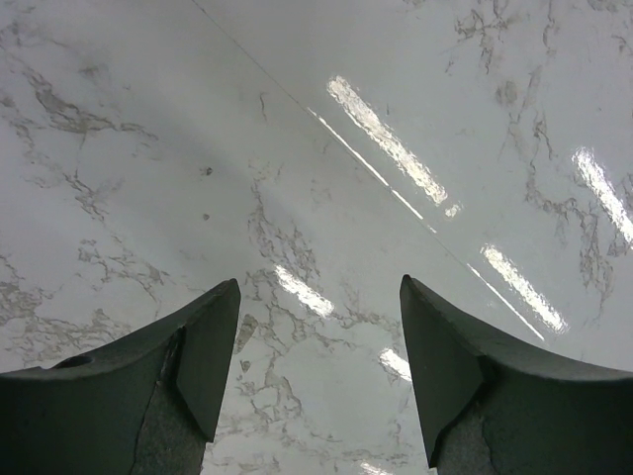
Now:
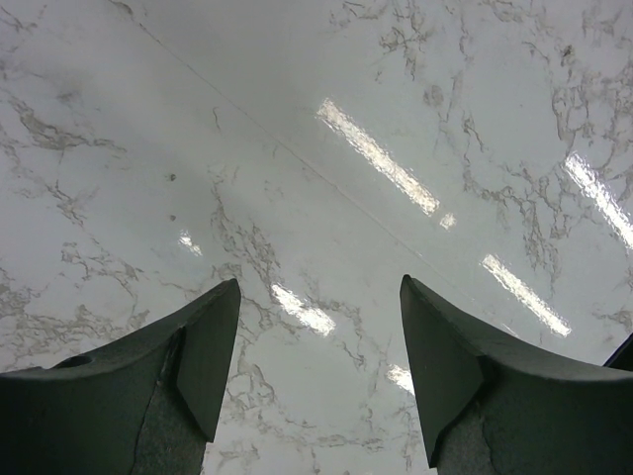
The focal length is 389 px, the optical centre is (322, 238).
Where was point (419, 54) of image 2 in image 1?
[497, 44]
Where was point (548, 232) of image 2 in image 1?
[606, 248]
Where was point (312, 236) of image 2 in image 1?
[357, 243]
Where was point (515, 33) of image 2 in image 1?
[607, 24]
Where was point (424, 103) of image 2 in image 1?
[496, 100]
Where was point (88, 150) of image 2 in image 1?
[114, 136]
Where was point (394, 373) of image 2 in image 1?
hidden
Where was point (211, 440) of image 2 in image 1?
on the gripper
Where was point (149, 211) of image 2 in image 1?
[180, 208]
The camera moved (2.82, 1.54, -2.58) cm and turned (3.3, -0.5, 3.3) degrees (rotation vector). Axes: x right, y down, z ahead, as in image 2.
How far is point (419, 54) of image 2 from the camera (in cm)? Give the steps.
Same point in image 1: (497, 44)
Lens distortion: small
Corrected for the turn = (497, 44) rotated by (-3.3, 0.5, -3.3) degrees = (486, 61)
Shift in x = 486 - 419 = 67 px
Pixels from centre = 486 - 322 = 164 px
Depth = (focal length · move right - pixels from centre · move ahead) / shift = (389 · 2.82 - 164 · (-2.58)) / 67 = (1096.98 - (-423.12)) / 67 = 1520.1 / 67 = 22.7 cm
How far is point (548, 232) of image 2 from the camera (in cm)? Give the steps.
Same point in image 1: (606, 248)
Lens distortion: small
Corrected for the turn = (606, 248) rotated by (-3.3, 0.5, -3.3) degrees = (613, 254)
Shift in x = 613 - 548 = 65 px
Pixels from centre = 613 - 322 = 291 px
Depth = (focal length · move right - pixels from centre · move ahead) / shift = (389 · 2.82 - 291 · (-2.58)) / 65 = (1096.98 - (-750.78)) / 65 = 1847.76 / 65 = 28.4 cm
